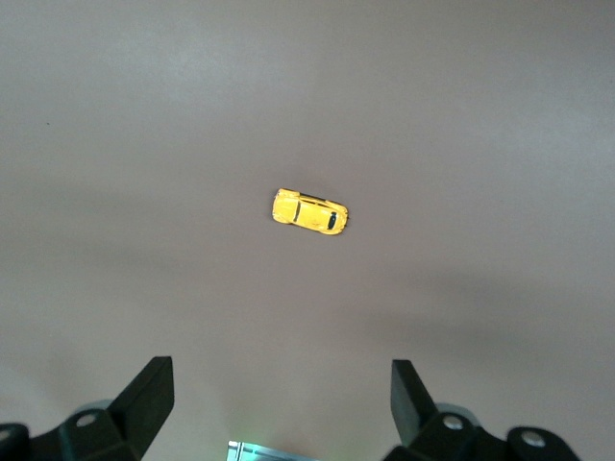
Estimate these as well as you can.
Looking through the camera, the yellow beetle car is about 523 mm away.
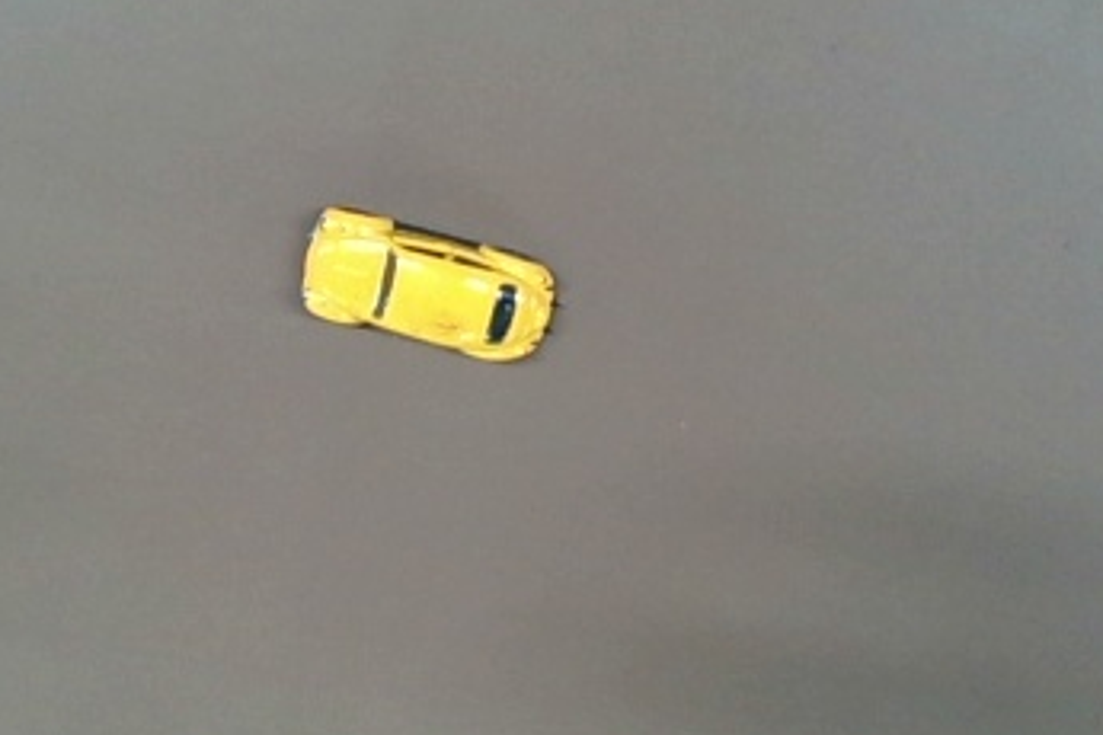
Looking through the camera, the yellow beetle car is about 516 mm away.
